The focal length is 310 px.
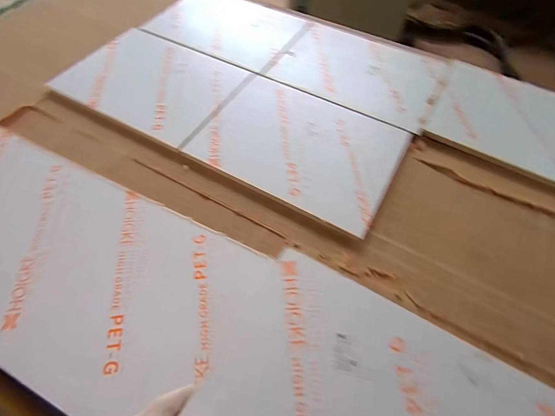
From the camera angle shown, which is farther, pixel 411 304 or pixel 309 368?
pixel 411 304

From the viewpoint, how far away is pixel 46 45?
4.066 feet

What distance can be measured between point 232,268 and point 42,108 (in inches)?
27.02

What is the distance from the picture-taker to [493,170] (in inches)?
28.45

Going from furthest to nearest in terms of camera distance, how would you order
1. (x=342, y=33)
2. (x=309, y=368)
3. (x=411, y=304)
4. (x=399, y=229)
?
(x=342, y=33), (x=399, y=229), (x=411, y=304), (x=309, y=368)

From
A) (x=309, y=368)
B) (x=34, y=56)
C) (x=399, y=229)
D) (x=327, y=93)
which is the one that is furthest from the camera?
(x=34, y=56)

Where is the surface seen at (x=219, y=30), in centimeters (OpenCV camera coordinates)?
(-19.0, -58.5, 101.1)

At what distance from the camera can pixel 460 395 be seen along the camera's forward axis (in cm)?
43.3

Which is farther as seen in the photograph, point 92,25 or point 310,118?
point 92,25

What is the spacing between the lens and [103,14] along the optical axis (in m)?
1.322

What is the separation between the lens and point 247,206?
0.684 m

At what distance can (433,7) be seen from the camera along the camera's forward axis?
212.3cm

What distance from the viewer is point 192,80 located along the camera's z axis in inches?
36.28

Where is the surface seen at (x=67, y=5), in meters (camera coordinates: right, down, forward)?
(-0.839, -0.808, 1.225)

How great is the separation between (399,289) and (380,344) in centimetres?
14.5

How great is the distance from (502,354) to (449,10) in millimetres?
2365

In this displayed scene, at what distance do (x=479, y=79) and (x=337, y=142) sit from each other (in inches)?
20.47

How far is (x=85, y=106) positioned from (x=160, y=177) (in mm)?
310

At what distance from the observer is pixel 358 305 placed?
0.502 m

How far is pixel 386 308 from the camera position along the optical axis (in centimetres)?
49.1

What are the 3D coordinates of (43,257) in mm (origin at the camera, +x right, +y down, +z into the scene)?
(-448, 94, 587)

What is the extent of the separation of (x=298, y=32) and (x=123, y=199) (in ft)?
2.531

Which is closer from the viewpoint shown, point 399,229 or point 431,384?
point 431,384
